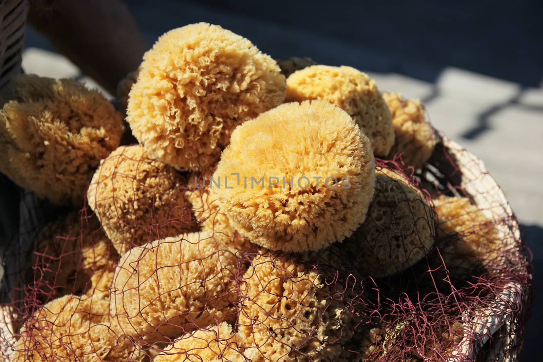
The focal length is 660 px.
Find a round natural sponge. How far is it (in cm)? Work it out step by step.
Position in the image: (300, 176)
Endpoints: (221, 207), (370, 148)
Size in the image = sqrt((370 - 221)**2 + (207 - 148)**2) = 160 px
Real size ~ 13.5 cm
Depth = focal length * real size / size in the image = 660 * 13.5 / 160 = 55.7 cm
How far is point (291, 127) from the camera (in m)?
0.570
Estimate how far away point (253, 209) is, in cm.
55.1
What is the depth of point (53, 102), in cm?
68.3
